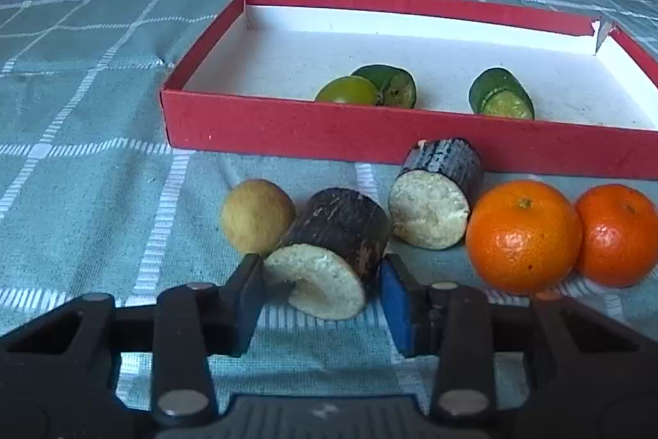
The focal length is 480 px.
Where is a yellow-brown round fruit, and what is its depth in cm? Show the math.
Location: (258, 213)
Edges: (234, 247), (275, 184)
Apparent span = sqrt((275 - 234)^2 + (247 - 184)^2) = 75 px
Actual span: about 2.8 cm
Depth = focal length * actual span / apparent span = 480 * 2.8 / 75 = 17.9 cm
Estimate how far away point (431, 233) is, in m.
0.183
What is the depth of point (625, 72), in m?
0.326
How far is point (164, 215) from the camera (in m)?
0.198
